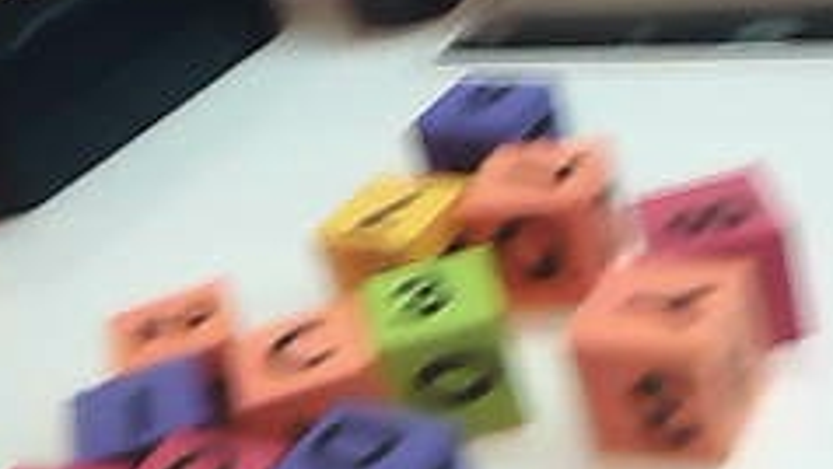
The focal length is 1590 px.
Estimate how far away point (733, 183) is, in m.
0.591
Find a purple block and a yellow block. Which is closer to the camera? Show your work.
Purple block: at (390, 463), depth ≈ 50.7 cm
Yellow block: at (397, 225), depth ≈ 63.9 cm
Depths: 50.7 < 63.9
Closer to the camera: purple block
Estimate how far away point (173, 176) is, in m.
0.862
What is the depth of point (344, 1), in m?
1.017
